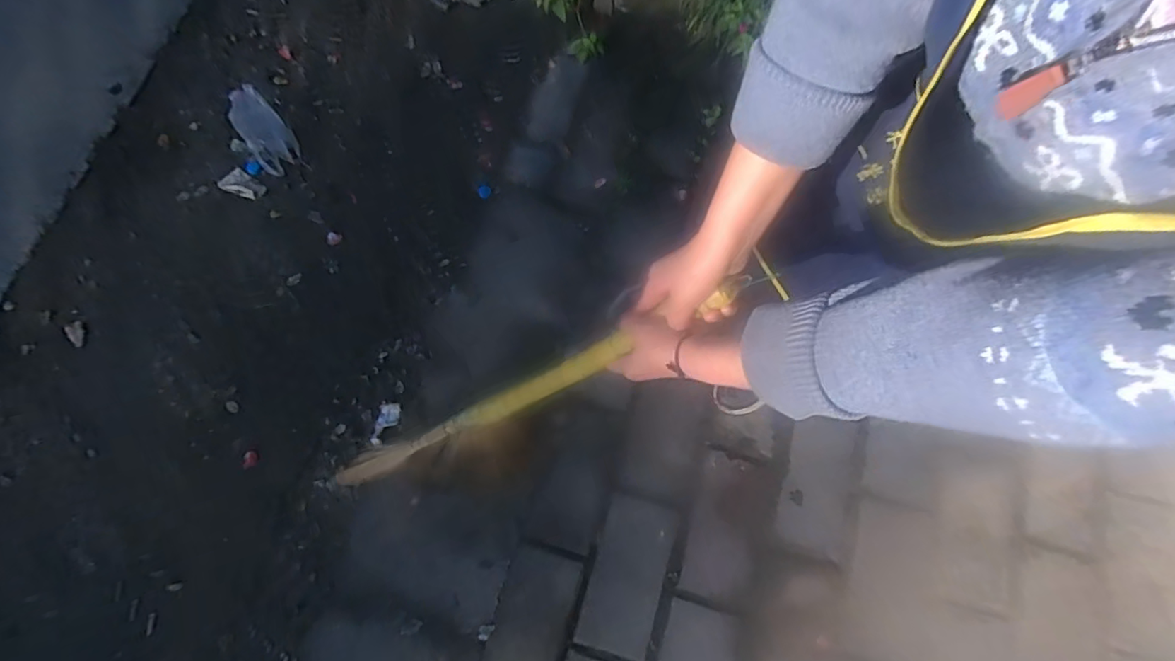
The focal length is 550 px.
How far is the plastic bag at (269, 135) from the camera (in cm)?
139.4
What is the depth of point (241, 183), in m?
1.357
